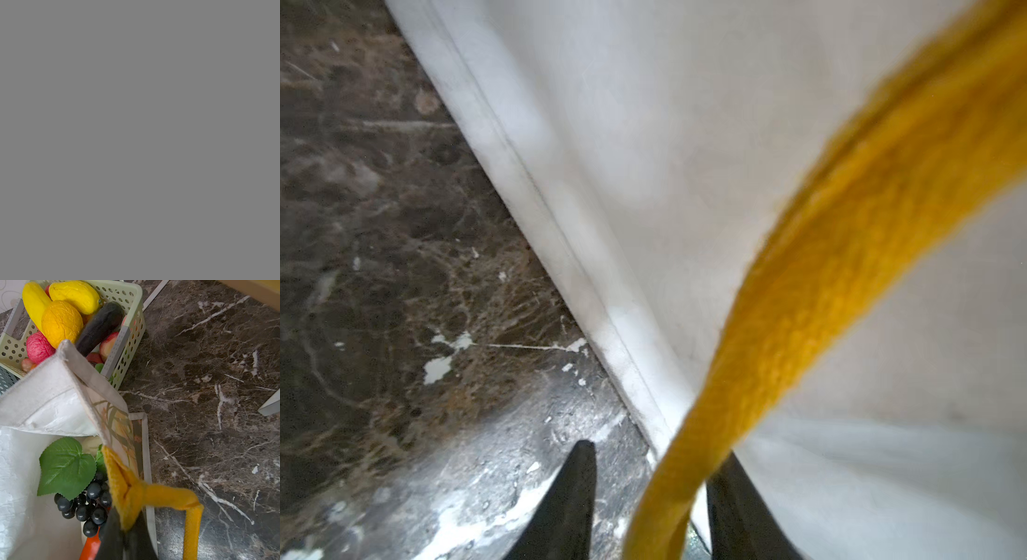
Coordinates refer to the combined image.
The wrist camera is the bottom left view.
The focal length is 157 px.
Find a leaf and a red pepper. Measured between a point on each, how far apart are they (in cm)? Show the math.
Leaf: pixel (65, 466), depth ≈ 21.3 cm
Red pepper: pixel (91, 548), depth ≈ 20.9 cm
Offset across the image ≈ 10.8 cm
Depth offset = 21.3 − 20.9 = 0.4 cm
Distance = √(offset across the image² + depth offset²) = √(10.8² + 0.4²) = 10.8 cm
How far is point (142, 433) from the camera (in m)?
0.288
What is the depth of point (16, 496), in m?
0.173
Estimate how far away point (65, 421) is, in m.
0.154
